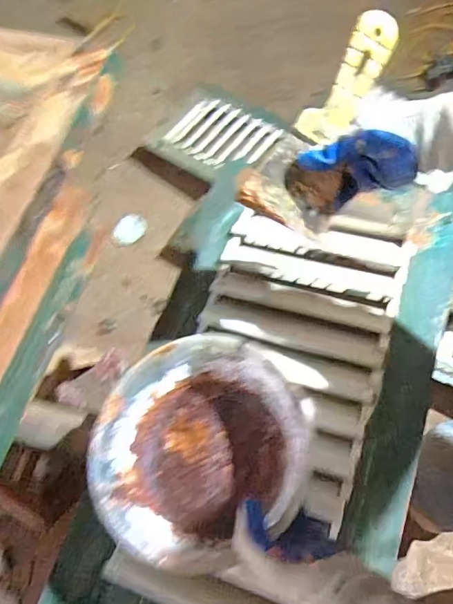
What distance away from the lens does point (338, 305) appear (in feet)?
1.808

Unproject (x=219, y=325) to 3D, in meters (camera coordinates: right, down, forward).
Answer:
(-0.009, 0.029, 0.561)

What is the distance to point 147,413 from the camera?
0.507 metres

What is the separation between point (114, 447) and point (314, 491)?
211 mm

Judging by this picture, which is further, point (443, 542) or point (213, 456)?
point (443, 542)

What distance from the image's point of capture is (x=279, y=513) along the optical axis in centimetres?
40.0

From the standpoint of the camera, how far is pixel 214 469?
47.5 cm

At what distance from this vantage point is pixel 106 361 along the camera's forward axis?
129.6cm

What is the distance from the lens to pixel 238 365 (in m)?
0.488

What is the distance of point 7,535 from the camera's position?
1202mm

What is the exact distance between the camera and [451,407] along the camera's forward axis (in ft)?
3.620

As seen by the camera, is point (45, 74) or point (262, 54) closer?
point (45, 74)

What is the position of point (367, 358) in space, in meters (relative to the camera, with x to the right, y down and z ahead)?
(0.161, 0.064, 0.515)

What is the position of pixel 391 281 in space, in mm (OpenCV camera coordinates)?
(204, -25, 562)

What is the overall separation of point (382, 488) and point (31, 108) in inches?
21.96

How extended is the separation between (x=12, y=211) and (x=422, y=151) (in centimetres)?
38.7

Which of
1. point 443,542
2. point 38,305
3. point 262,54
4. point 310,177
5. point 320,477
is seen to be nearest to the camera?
point 310,177

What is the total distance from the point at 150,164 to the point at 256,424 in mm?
1211

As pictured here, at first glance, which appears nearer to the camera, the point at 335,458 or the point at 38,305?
the point at 335,458

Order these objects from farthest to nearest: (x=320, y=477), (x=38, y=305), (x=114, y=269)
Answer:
(x=114, y=269) > (x=38, y=305) > (x=320, y=477)

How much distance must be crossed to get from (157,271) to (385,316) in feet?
3.129

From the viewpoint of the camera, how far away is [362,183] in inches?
17.56

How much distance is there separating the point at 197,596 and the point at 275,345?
0.274 meters
